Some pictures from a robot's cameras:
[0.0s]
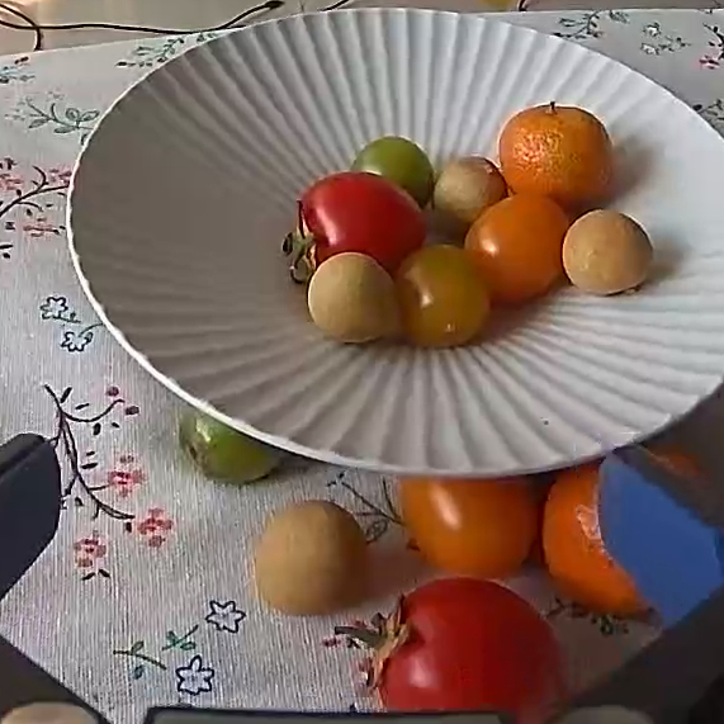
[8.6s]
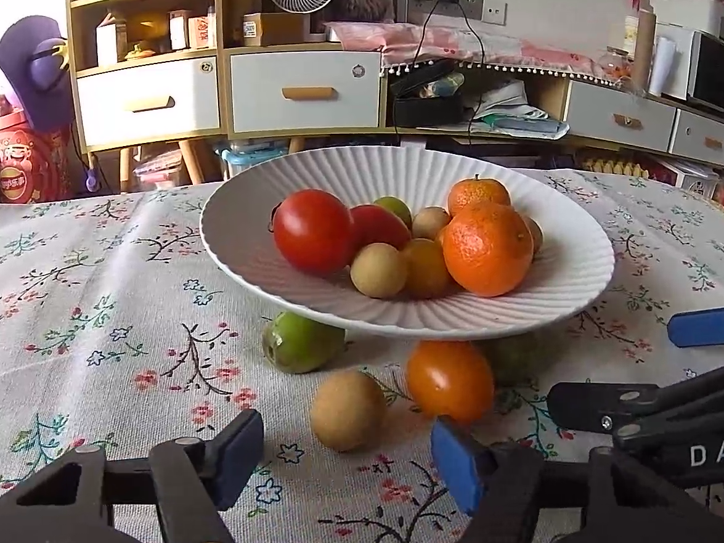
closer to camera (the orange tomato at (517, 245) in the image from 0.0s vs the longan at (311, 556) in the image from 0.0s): the longan
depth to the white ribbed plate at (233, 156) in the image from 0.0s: 312 millimeters
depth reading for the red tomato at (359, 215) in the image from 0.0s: 273 millimeters
